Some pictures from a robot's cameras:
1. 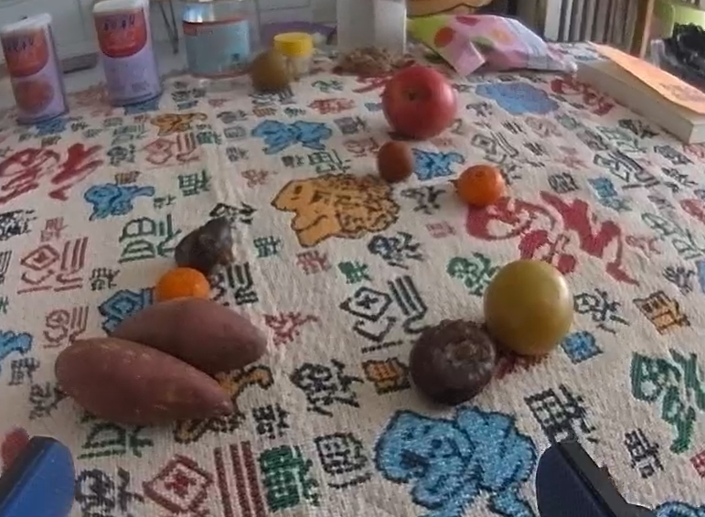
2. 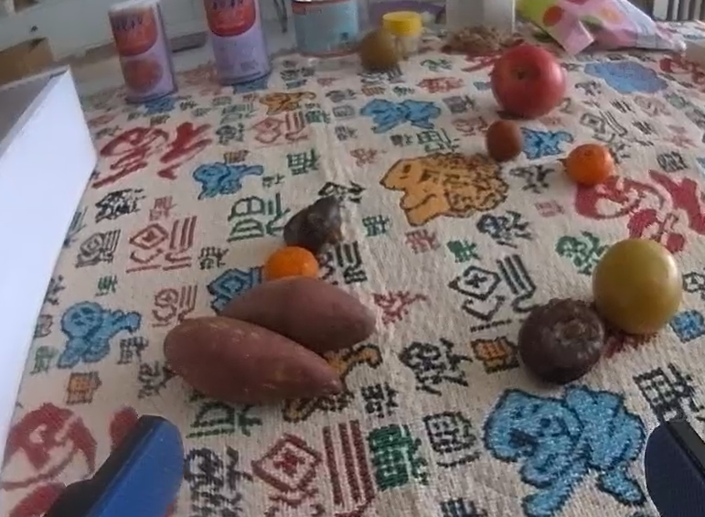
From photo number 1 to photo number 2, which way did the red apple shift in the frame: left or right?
right
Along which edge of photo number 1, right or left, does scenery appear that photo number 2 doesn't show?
right
